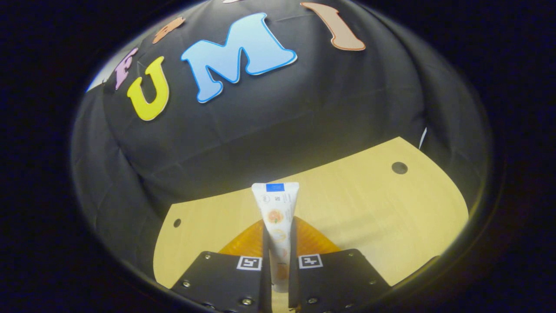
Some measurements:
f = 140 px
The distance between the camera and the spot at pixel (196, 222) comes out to 0.401 meters.
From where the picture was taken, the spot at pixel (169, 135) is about 0.424 meters away.
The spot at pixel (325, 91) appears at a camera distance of 0.352 meters.
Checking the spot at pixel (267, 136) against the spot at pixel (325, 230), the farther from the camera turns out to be the spot at pixel (267, 136).
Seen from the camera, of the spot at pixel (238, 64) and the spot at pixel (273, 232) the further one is the spot at pixel (238, 64).
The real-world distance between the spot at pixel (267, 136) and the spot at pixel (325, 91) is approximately 0.239 meters.
